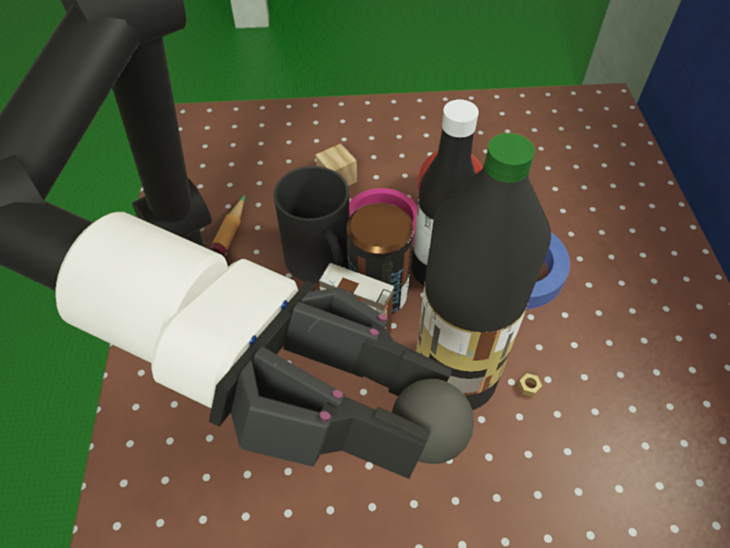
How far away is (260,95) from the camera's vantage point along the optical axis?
2.04 m

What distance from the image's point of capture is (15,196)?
31.8 cm

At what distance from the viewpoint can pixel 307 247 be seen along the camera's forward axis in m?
0.67

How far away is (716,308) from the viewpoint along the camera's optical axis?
69.9 centimetres

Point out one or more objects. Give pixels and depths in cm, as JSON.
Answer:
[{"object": "can", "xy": [381, 247], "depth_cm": 59.6}, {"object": "nut", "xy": [532, 380], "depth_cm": 64.0}, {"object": "block", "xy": [338, 163], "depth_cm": 78.5}, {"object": "mug", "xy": [312, 234], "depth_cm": 65.0}]

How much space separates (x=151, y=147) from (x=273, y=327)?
24.7 cm

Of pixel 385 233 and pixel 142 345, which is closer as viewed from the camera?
pixel 142 345

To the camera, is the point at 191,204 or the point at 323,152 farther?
the point at 323,152

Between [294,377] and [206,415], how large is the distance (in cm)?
38.1

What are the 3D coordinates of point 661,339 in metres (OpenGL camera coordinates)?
(0.322, -0.071, -0.675)

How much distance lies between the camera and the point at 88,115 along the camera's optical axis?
13.95 inches

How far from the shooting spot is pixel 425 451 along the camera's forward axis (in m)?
0.28

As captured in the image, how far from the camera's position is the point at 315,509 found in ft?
1.87

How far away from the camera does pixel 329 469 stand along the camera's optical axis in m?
0.59

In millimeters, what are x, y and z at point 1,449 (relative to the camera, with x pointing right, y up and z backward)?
(-778, -376, -1327)

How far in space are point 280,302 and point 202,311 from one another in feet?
0.14

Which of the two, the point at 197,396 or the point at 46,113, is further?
the point at 46,113

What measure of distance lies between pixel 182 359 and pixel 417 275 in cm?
46.4
